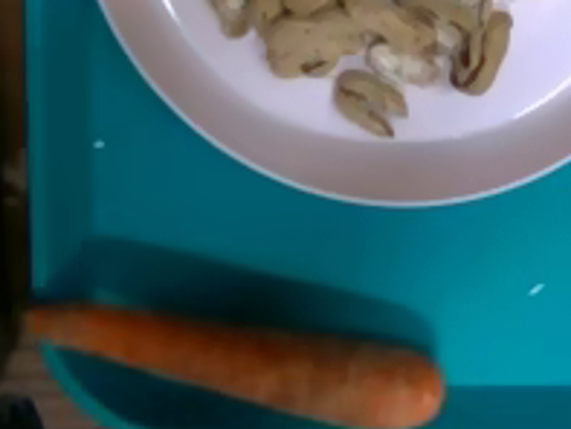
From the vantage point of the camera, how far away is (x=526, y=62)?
28.3 centimetres

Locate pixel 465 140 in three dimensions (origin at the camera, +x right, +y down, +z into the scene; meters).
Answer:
(0.056, -0.023, 0.290)

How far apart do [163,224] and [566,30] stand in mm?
140

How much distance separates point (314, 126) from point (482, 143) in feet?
0.170

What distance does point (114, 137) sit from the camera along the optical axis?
304 millimetres

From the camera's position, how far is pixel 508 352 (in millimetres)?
318

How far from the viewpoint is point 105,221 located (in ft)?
1.025

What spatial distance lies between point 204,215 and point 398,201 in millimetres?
64

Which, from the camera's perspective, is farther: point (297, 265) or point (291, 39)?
point (297, 265)

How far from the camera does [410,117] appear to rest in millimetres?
290

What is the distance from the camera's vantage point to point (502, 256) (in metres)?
0.307

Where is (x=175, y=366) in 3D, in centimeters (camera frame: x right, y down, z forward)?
(-3.0, 4.4, 29.8)

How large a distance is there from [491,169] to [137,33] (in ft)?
0.363

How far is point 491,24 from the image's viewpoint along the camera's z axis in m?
0.275

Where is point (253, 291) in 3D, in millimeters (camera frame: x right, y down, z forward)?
(-9, 24, 316)

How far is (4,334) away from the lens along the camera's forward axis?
1.060 feet

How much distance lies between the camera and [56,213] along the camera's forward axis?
30.2 cm

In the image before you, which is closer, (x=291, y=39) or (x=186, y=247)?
(x=291, y=39)

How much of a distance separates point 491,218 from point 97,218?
12.3cm

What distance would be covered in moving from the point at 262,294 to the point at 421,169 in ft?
0.221
